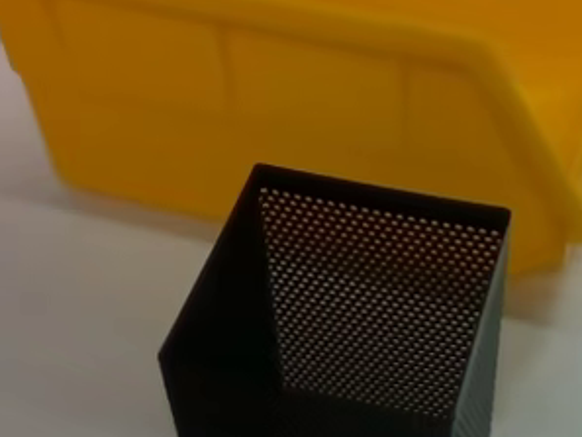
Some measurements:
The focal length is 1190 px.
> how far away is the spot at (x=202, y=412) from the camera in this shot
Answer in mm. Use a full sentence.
Along the camera's viewing axis, the spot at (x=202, y=412) is 285 mm out.
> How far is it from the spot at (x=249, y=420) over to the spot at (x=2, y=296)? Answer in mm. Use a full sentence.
The spot at (x=249, y=420) and the spot at (x=2, y=296) are 190 mm apart.
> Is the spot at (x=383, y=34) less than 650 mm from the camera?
Yes
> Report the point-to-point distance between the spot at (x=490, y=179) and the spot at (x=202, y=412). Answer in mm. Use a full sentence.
Between the spot at (x=490, y=179) and the spot at (x=202, y=412), the distance is 144 mm.
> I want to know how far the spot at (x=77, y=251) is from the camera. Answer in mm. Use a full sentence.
The spot at (x=77, y=251) lies at roughly 460 mm from the camera.
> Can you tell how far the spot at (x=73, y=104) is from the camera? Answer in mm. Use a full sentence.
The camera sees the spot at (x=73, y=104) at a depth of 437 mm.
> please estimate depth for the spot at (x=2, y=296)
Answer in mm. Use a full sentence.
The estimated depth of the spot at (x=2, y=296) from the camera is 446 mm.
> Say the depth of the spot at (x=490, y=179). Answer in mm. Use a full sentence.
The picture puts the spot at (x=490, y=179) at a depth of 384 mm.
